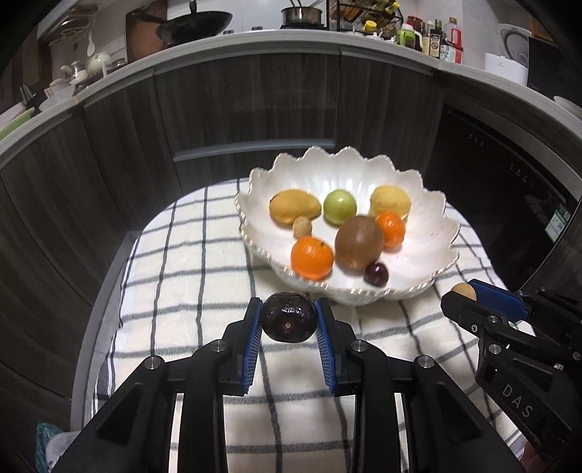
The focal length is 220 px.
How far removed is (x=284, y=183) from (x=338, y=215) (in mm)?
102

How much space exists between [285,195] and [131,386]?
0.276 m

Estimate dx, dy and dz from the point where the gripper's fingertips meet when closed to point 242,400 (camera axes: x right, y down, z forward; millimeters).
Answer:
(-42, 105, 35)

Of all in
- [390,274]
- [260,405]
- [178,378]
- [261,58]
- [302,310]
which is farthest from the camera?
[261,58]

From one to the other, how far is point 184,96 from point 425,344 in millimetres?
847

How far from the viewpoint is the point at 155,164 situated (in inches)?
27.88

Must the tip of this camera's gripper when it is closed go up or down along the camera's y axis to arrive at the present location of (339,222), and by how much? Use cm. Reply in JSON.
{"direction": "up", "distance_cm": 6.9}

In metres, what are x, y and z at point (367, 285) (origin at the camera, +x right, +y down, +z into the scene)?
(0.092, 0.044, 0.245)

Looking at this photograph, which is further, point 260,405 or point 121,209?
point 121,209

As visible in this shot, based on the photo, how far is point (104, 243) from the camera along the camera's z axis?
2.439ft

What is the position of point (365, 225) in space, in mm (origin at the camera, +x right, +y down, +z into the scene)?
(87, -23, 240)

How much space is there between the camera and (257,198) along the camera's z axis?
0.298 meters

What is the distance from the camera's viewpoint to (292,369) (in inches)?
7.42

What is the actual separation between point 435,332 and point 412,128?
0.776 metres

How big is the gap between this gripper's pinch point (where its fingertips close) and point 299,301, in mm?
22

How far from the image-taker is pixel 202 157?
71.9cm

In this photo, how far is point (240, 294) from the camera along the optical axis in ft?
0.815

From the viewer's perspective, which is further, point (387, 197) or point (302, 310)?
point (387, 197)

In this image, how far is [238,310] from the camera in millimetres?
233

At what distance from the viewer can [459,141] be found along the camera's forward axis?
52.8cm

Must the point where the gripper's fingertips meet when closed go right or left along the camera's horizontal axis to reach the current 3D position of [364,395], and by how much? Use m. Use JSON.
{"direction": "right", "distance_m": 0.022}

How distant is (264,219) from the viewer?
298 millimetres

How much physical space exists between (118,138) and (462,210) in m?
1.280

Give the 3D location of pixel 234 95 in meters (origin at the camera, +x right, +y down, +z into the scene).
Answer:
(-0.171, -0.478, 0.578)

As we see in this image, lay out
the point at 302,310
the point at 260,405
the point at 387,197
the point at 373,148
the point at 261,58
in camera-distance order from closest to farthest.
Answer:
1. the point at 302,310
2. the point at 260,405
3. the point at 387,197
4. the point at 261,58
5. the point at 373,148

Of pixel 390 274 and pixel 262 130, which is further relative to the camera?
pixel 262 130

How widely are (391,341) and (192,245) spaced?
0.937 feet
